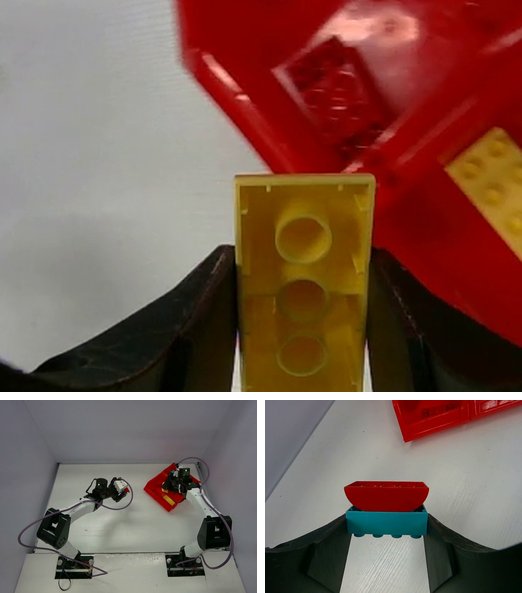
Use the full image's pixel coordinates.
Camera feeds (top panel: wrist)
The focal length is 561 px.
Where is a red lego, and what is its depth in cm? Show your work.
Location: (340, 91)
Edge pixels: (309, 116), (370, 72)
Span in the image = sqrt((370 - 309)^2 + (116 - 72)^2) = 75 px
True span ≈ 3.8 cm
Depth = focal length * true span / span in the image = 561 * 3.8 / 75 = 28.4 cm
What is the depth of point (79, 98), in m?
0.361
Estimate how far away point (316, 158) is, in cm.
26.7
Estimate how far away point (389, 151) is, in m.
0.208
